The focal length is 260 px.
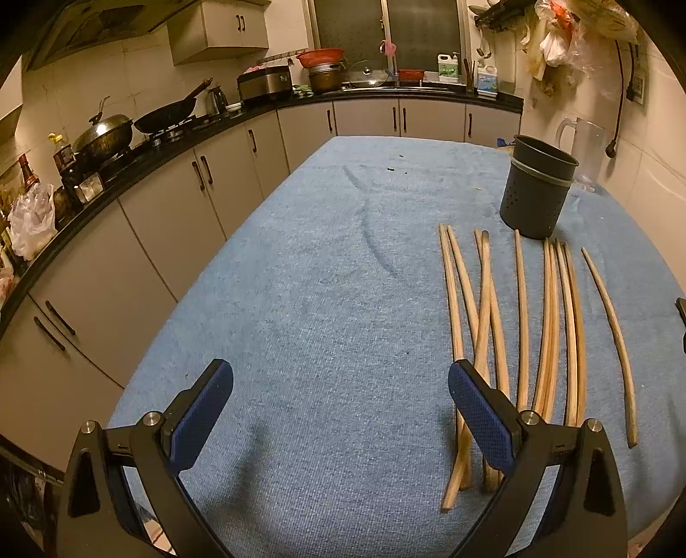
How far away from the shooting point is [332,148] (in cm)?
49.8

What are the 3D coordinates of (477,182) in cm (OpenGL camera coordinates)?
(20.8, 15.7, -34.1)

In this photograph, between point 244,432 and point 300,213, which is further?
point 300,213

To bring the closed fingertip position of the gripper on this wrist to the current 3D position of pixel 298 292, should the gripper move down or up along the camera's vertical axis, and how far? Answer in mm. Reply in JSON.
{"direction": "up", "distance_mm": 30}

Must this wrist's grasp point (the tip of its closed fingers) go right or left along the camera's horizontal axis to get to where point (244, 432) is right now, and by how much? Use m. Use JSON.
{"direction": "left", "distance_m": 0.057}

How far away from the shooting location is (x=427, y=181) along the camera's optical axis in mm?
345

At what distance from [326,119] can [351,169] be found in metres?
1.191

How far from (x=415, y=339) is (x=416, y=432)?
0.064m

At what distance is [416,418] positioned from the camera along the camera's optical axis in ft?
0.428

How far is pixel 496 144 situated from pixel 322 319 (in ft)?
5.054

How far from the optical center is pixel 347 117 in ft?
4.165

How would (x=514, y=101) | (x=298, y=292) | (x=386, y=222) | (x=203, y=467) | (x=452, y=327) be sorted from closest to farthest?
1. (x=203, y=467)
2. (x=452, y=327)
3. (x=298, y=292)
4. (x=386, y=222)
5. (x=514, y=101)

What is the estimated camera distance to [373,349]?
16.7cm

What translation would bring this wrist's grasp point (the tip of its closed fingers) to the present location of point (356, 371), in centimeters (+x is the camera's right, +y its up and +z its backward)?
(1.0, -1.8, -2.6)

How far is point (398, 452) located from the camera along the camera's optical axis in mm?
117

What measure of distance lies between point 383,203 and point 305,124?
137.5 cm

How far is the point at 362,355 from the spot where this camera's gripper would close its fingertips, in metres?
0.038

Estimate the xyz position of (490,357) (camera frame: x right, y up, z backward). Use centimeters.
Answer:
(10.0, -4.7, -15.2)

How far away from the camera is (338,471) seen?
11.3cm

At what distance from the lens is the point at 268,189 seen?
4.566ft

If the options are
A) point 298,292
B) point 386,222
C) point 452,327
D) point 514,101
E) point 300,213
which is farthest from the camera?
point 514,101

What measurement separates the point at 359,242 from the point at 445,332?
0.397 ft

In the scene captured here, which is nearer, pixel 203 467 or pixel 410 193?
pixel 203 467

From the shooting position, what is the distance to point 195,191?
2.816 ft

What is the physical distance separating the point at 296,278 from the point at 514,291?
0.187 metres

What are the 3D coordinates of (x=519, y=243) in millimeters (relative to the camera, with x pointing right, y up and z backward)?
(183, 44, -226)

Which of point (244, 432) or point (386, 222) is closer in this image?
point (244, 432)
